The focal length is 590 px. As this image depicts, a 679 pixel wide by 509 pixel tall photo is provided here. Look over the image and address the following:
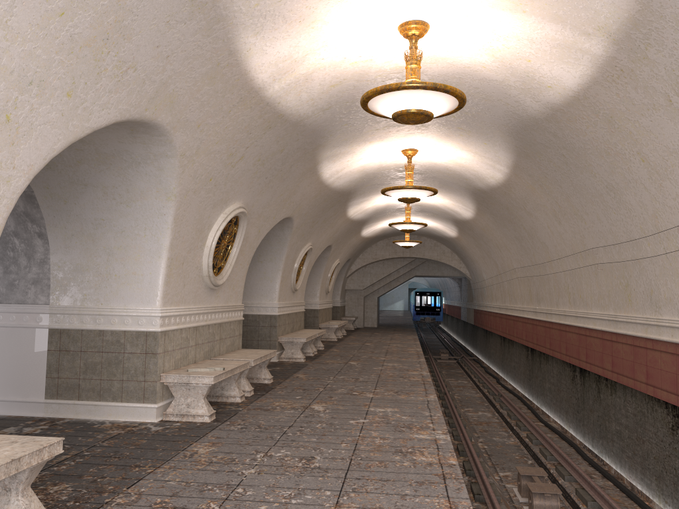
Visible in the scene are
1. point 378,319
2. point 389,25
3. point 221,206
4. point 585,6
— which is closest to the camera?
point 585,6

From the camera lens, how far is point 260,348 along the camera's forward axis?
1236 centimetres

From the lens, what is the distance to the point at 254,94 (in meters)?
6.03

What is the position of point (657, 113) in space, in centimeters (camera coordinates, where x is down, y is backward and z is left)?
(-125, -522, -282)

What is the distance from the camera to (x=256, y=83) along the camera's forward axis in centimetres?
586

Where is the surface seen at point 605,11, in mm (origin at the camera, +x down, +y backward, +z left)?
(-1879, -4546, -2058)

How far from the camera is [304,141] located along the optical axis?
324 inches

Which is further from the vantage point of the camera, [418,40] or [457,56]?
[457,56]

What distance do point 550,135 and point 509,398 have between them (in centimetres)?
877

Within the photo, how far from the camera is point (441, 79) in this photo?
699 centimetres

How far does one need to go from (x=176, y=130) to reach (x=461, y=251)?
58.9 ft

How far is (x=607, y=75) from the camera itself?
5340 mm

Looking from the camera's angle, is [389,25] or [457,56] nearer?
[389,25]

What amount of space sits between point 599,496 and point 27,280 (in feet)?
23.1

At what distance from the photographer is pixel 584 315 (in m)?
9.51

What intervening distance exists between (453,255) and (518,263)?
1028 cm

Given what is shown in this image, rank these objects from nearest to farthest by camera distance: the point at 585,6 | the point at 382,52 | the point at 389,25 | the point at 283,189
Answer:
the point at 585,6
the point at 389,25
the point at 382,52
the point at 283,189

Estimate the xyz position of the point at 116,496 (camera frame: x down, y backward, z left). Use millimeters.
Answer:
(1656, -4018, 1524)

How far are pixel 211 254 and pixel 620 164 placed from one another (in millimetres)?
4978

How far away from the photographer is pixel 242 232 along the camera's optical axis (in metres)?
8.55

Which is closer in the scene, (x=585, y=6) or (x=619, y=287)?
(x=585, y=6)

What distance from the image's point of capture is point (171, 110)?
5.11 m

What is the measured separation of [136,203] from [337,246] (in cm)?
1208
